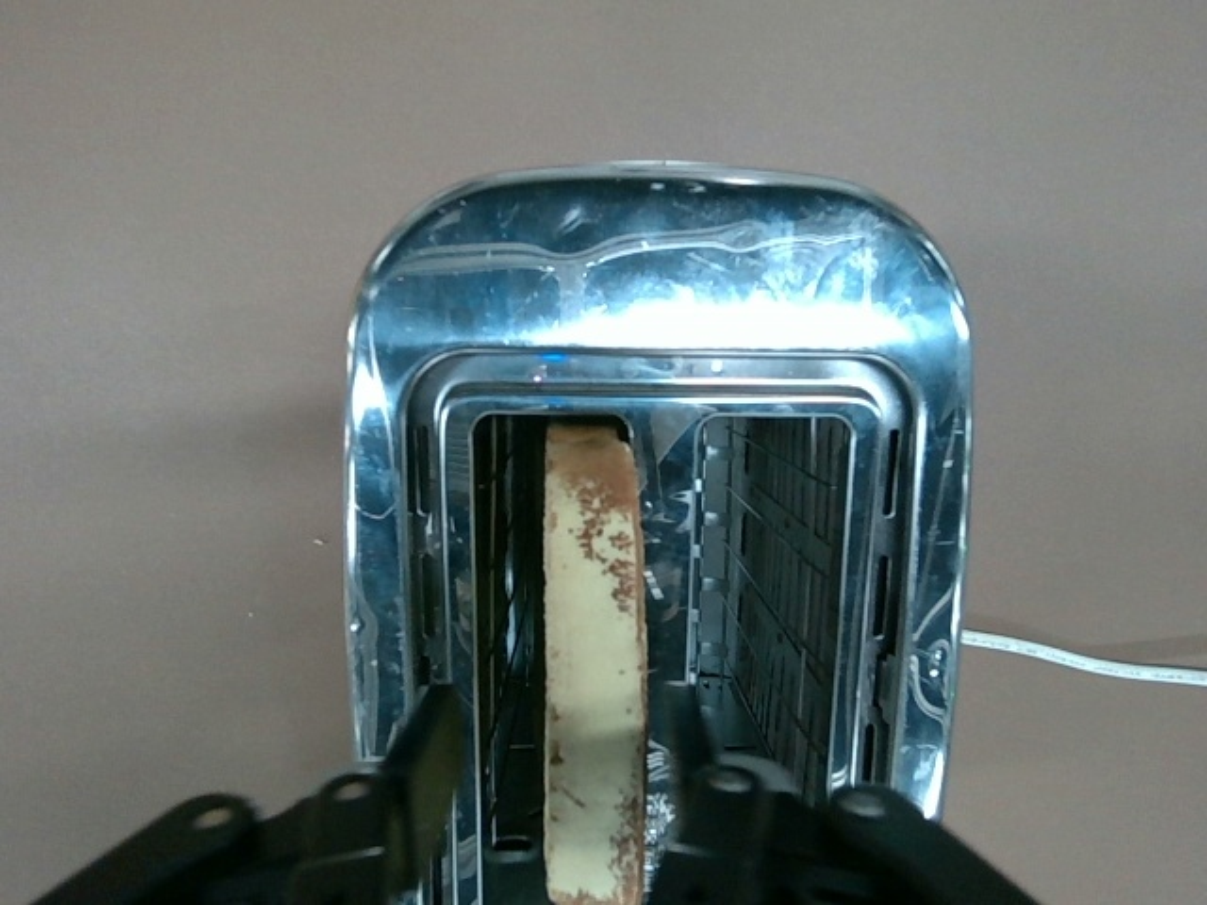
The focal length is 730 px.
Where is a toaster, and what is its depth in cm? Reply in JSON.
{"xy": [764, 325], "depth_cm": 16.3}
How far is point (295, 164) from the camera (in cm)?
32.4
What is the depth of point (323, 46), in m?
0.316
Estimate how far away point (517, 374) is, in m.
0.164
